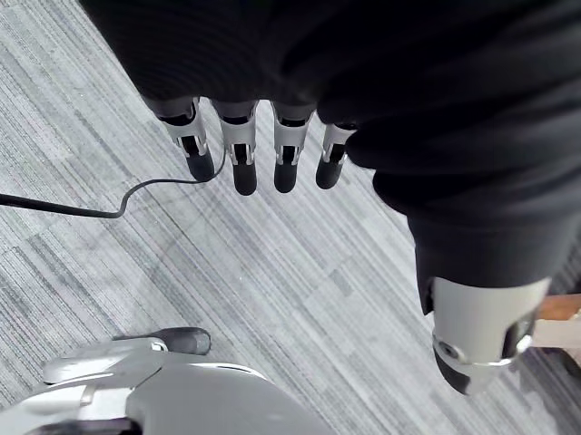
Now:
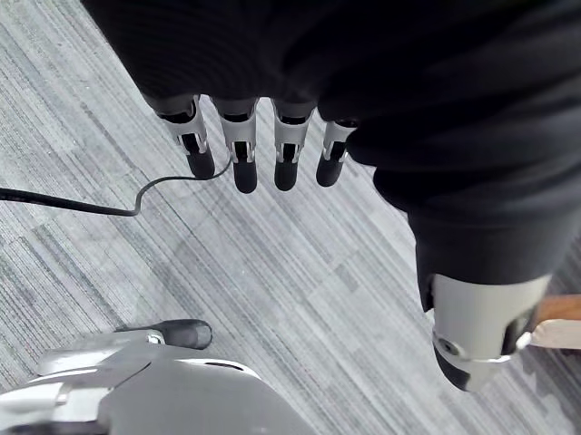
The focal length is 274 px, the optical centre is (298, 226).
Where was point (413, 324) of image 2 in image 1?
[404, 327]
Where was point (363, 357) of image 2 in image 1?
[358, 360]
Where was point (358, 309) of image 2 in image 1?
[352, 313]
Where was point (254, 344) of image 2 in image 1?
[252, 350]
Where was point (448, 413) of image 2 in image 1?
[439, 411]
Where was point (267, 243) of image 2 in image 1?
[264, 250]
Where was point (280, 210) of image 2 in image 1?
[275, 217]
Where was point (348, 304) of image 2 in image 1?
[343, 308]
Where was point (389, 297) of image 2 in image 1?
[382, 301]
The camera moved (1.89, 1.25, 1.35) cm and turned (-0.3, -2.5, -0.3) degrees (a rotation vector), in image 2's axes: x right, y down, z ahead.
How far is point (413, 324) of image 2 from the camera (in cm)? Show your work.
In image 1: (404, 327)
Lens distortion: small
With the camera's turn undone = (404, 327) rotated by (0.3, 2.5, 0.3) degrees = (417, 328)
Parallax in x = 417 - 413 = 4 px, too small to triangulate
Estimated depth ≈ 66.1 cm
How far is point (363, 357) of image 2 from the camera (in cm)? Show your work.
In image 1: (358, 360)
Lens distortion: small
With the camera's turn undone = (358, 360) rotated by (0.3, 2.5, 0.3) degrees = (370, 360)
Parallax in x = 370 - 363 = 7 px, too small to triangulate
Estimated depth ≈ 62.6 cm
